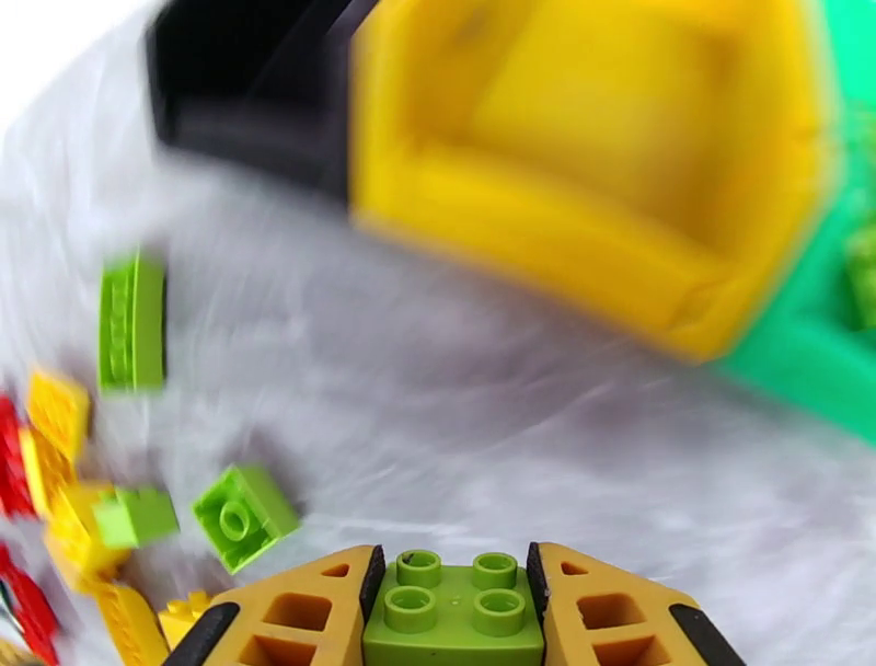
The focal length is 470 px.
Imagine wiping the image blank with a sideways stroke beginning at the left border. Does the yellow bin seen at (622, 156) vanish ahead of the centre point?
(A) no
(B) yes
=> A
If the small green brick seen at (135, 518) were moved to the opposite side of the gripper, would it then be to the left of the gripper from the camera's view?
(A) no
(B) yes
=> A
